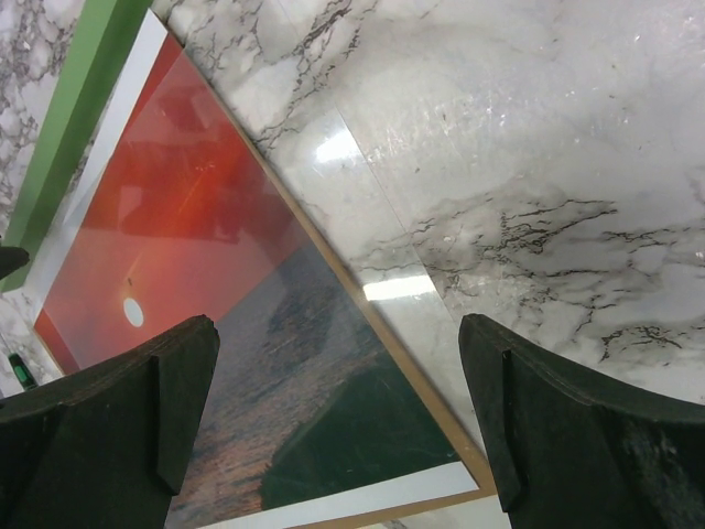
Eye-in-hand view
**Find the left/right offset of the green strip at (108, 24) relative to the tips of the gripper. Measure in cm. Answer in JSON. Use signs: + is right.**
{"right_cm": -12.6}

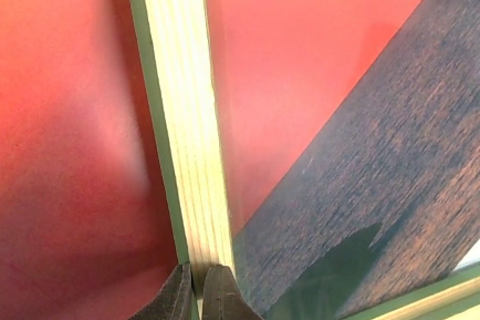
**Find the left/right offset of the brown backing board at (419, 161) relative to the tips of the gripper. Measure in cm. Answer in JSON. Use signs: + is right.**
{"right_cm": 9.5}

